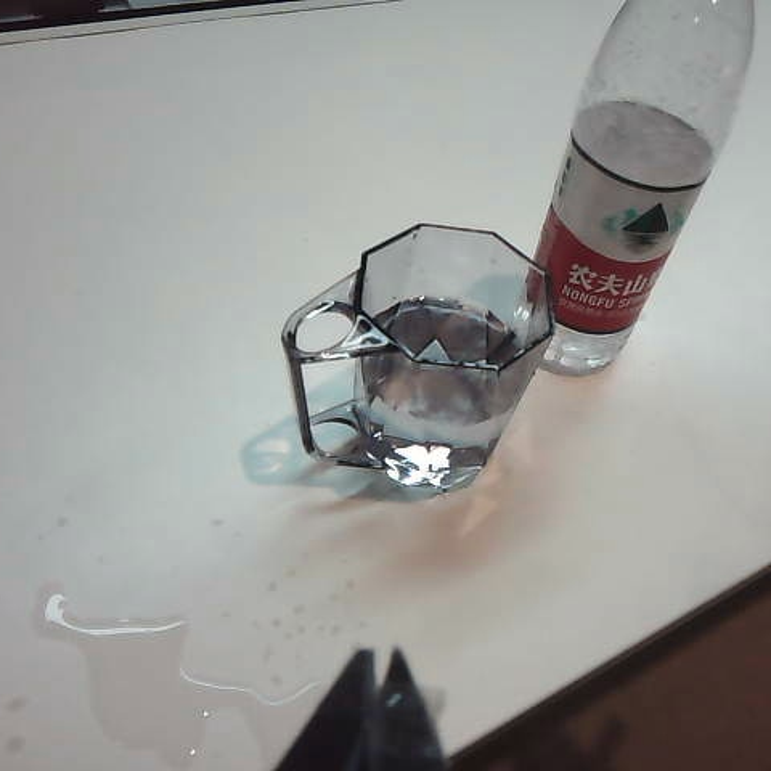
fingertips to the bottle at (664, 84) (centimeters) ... 24.6
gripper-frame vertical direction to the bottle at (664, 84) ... up
